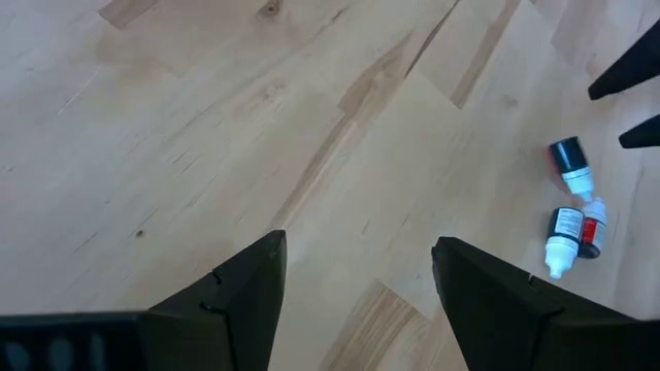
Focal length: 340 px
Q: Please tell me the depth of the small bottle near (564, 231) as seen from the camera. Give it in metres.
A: 0.216
